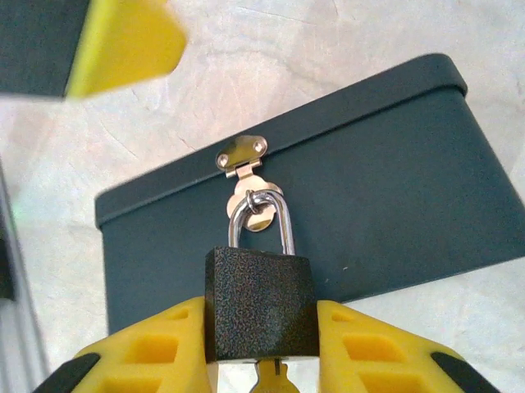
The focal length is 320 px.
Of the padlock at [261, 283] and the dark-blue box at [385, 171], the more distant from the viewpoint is the dark-blue box.
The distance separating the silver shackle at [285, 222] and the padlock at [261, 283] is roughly 3 cm.
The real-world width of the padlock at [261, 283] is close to 3 cm.
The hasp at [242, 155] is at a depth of 13 cm.
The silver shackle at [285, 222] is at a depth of 11 cm.
